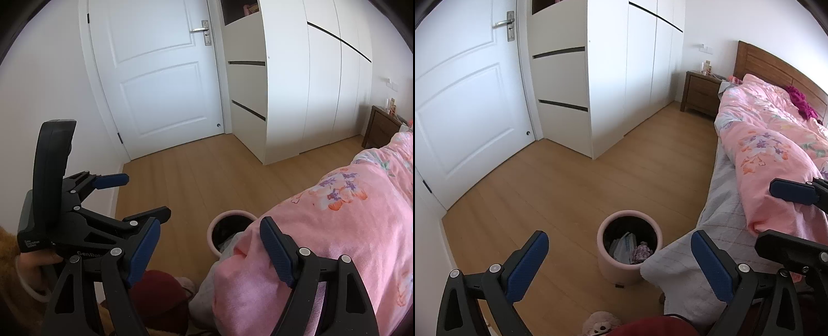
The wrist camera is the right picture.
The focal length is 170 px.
Q: Need the farther of point <592, 151> and the pink trash bin at <629, 248> from the camera.
A: Point <592, 151>
Q: What distance is point <566, 123> from the camera at? Use centimeters. A rough figure will do.
A: About 99 centimetres
Q: closest to cam between point <630, 87> and point <569, 223>?
A: Point <569, 223>
Q: What's the camera's distance to point <752, 142>? Use centimeters. A rough figure will do.
A: About 18 centimetres
Q: Give the range difference of point <491, 117> relative to point <602, 227>. Use centimeters. A rough figure will do.
A: About 37 centimetres
Q: Work out how far point <602, 227> is from the pink trash bin at <629, 248>. Use centimeters. A rough figure will do.
A: About 13 centimetres
Q: Q: distance between point <566, 123> and point <569, 223>? Use centimeters. A rough figure will do.
A: About 61 centimetres
